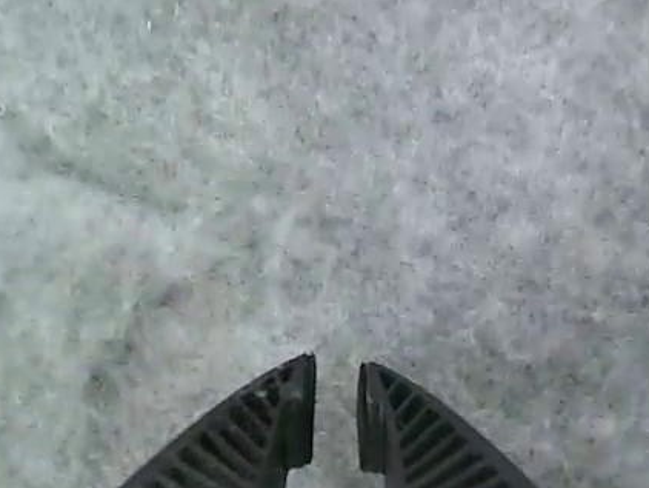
How far is pixel (65,177) from me, looking through this camera? Roughly is fine.
Answer:
about 15 cm
Pixel (28,79) closer than 7.1 cm to the lens?
Answer:
no
please estimate depth for pixel (597,365)
Roughly is fine.
Answer:
about 14 cm
Say the depth of pixel (157,393). Roughly is fine.
Answer:
about 14 cm
